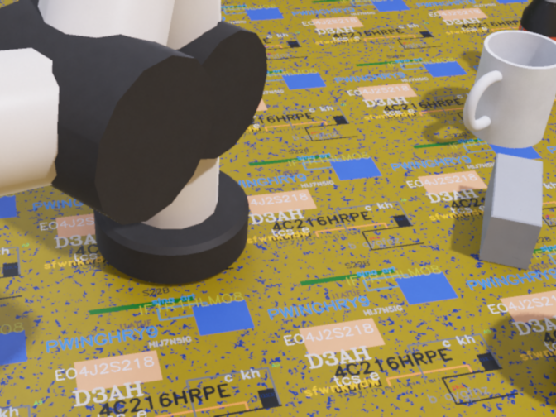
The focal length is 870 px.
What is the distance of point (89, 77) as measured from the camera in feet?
1.30

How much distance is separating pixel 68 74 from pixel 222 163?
1.177ft

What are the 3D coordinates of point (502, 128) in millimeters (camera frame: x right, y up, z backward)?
(202, 72, -794)

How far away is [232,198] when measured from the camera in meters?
0.66

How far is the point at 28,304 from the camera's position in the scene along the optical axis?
1.978 feet

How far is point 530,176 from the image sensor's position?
2.270ft

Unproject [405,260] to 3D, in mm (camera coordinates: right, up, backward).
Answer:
(97, -39, -670)

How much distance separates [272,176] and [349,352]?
0.20 m

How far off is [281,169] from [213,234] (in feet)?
0.49

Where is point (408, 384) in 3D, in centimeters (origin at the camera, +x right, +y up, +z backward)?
(8.5, -11.4, -57.2)

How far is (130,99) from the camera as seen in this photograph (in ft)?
1.29

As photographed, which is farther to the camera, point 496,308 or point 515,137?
point 515,137

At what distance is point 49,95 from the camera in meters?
0.40

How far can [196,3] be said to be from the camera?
1.711 ft

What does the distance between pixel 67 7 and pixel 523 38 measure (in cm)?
51.5

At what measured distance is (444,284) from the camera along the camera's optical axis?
652mm

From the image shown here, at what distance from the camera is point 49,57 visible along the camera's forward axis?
407mm

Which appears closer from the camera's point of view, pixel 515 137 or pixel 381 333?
pixel 381 333

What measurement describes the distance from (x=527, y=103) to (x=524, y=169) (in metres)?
0.10

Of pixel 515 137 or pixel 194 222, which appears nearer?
pixel 194 222

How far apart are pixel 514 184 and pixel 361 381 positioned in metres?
0.21
